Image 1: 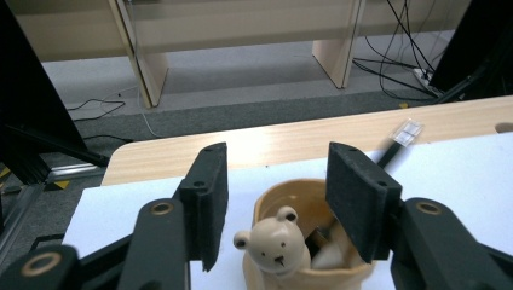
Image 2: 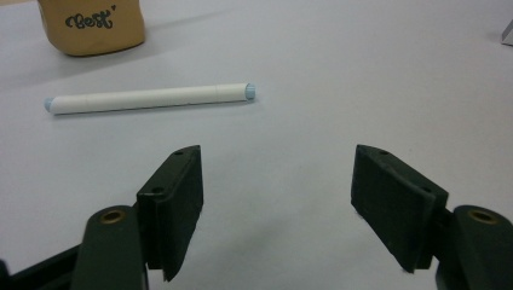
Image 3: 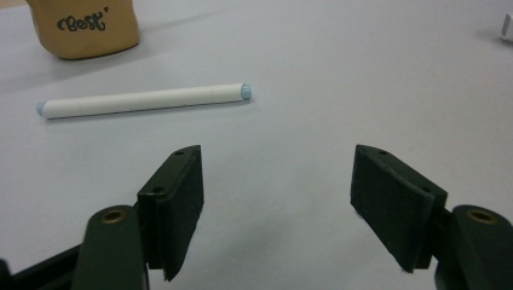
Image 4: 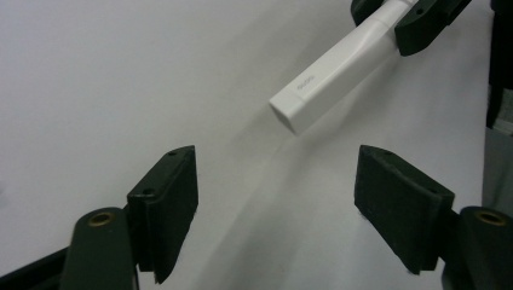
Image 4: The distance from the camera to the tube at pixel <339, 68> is 11.1 cm.
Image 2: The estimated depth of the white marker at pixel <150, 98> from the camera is 18.4 cm.
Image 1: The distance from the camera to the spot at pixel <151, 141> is 36.6 cm.
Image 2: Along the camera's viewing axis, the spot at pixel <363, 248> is 13.1 cm out.
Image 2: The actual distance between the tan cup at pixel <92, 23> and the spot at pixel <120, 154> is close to 11.9 cm.
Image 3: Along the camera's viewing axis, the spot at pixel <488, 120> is 18.7 cm out.
